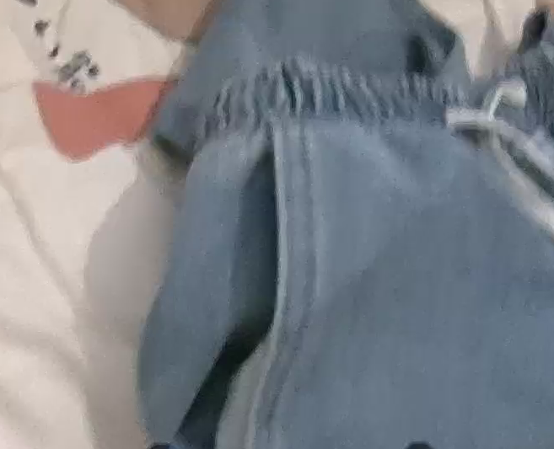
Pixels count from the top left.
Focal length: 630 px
### Would the spot at [41, 342] be farther from the viewpoint than the spot at [14, 3]?
no

### The spot at [78, 446] is how far from the camera? A rough figure will do.
7 inches

### depth from camera for the spot at [74, 255]
A rough figure will do.
8 inches

### Report the depth value at the spot at [12, 173]. A rough figure will do.
8 inches

### Estimate how far the spot at [14, 3] lies from the spot at [41, 342] in the physical scene. A rough figure will do.
6 inches

### What is the depth value of the spot at [15, 235]? A rough figure will do.
8 inches

